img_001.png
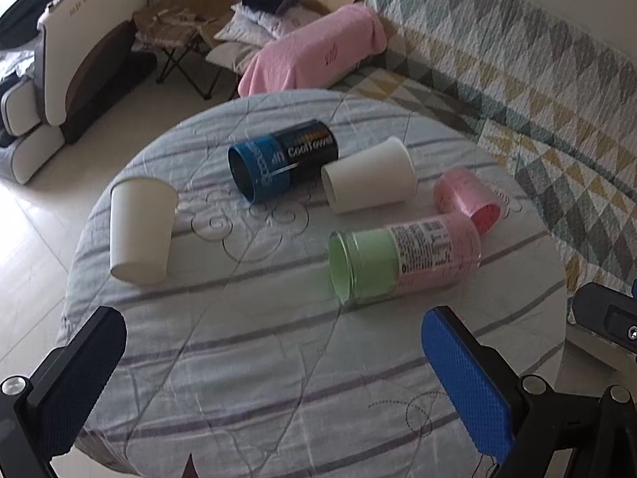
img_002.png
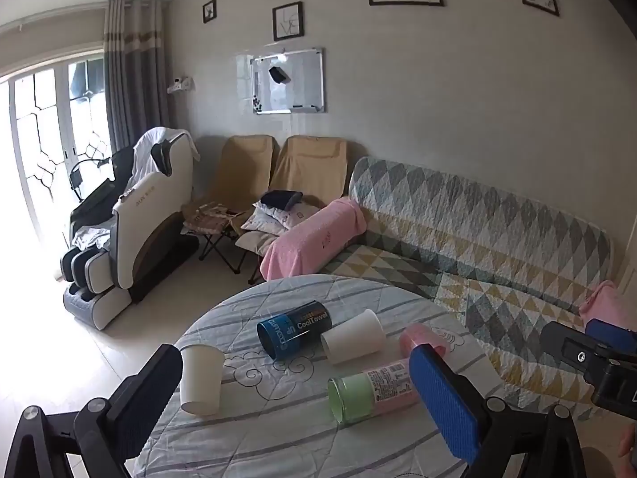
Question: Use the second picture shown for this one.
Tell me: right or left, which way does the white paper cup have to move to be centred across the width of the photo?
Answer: Right

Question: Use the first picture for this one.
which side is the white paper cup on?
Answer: Left

